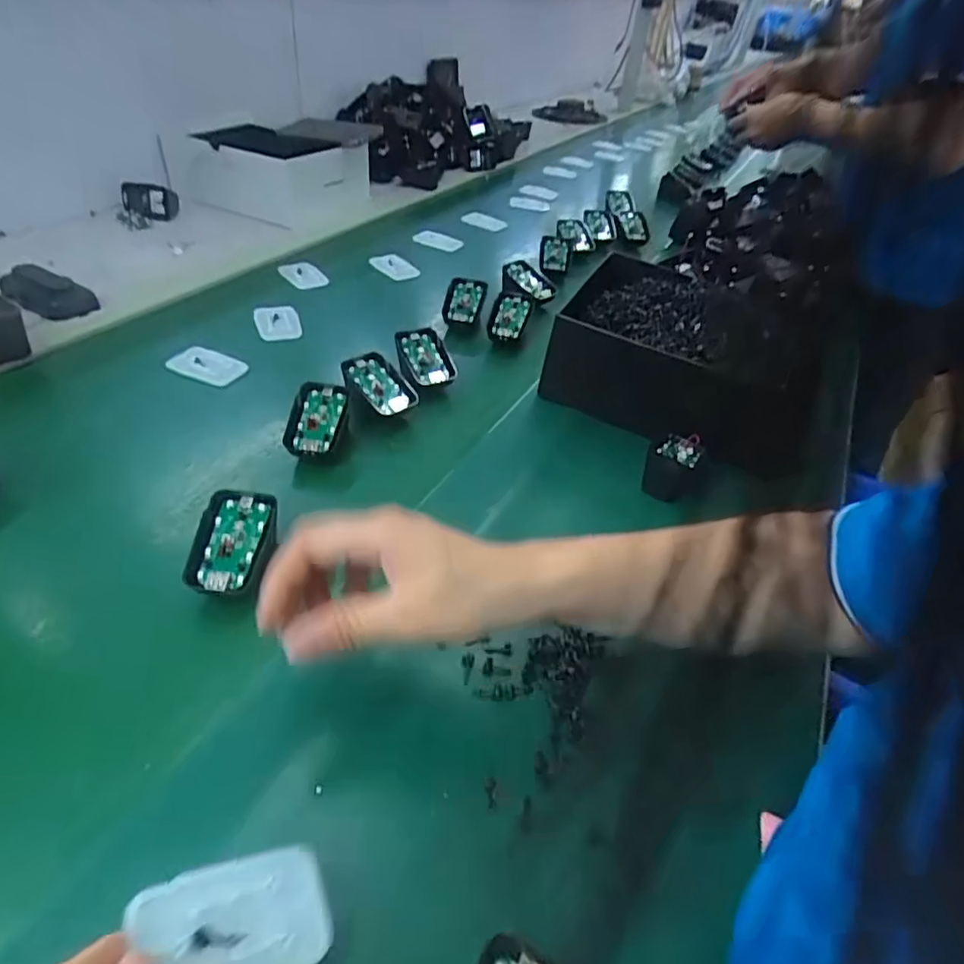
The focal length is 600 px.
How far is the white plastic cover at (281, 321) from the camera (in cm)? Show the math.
Edges: (254, 324), (301, 324)
True span ~ 5.1 cm
Span in pixels = 301 - 254 = 47 px
Depth = focal length * true span / span in pixels = 600 * 5.1 / 47 = 65.1 cm
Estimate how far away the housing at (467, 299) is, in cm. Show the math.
Edges: (464, 278), (464, 327)
True span ~ 5.6 cm
Span in pixels = 327 - 278 = 49 px
Depth = focal length * true span / span in pixels = 600 * 5.6 / 49 = 68.6 cm
